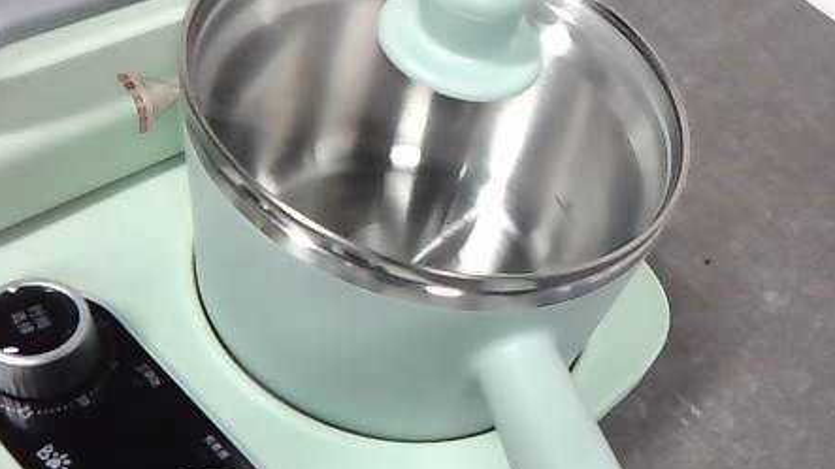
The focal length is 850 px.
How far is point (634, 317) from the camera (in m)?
0.35
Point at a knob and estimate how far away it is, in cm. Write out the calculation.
Position in the image: (31, 328)
Endpoints: (21, 282), (50, 397)
Apparent size = sqrt((50 - 21)^2 + (397 - 282)^2) = 119 px
True size: about 3.7 cm
Depth = focal length * true size / apparent size = 850 * 3.7 / 119 = 26.4 cm
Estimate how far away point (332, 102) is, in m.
0.30
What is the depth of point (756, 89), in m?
0.56
